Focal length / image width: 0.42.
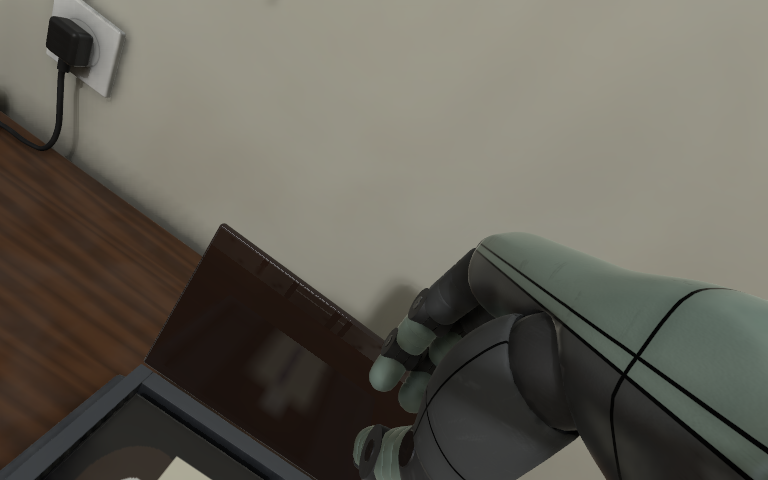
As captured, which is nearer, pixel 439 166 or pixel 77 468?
pixel 77 468

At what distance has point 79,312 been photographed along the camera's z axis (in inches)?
13.18

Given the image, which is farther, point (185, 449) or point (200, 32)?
point (200, 32)

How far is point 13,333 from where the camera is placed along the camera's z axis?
29.4 centimetres

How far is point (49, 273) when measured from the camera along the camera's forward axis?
344 mm

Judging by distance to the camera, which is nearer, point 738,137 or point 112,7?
point 738,137

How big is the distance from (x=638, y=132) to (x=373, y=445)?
0.357 meters

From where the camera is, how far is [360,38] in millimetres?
340

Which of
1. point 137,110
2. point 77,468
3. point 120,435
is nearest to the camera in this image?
point 77,468

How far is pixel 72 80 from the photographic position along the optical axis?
16.78 inches

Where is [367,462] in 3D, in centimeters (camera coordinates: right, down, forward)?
(-0.7, 9.3, 14.3)

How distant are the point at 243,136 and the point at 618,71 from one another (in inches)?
15.49

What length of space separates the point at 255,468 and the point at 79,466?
0.120 metres

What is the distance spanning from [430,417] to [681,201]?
1.244 ft

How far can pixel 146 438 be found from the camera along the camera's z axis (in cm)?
25.2

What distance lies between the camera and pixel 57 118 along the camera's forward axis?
41.9 centimetres

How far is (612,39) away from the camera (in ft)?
0.982

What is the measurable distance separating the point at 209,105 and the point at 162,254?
0.197m

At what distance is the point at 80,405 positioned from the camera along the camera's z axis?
0.264m

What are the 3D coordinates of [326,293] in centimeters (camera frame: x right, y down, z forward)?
(-8.0, 7.4, 47.4)

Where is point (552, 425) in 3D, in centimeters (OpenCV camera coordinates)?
(4.0, 4.5, 8.2)

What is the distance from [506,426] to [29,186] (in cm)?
55.3

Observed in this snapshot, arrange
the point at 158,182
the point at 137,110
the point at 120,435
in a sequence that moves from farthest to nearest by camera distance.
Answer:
the point at 158,182 > the point at 137,110 > the point at 120,435
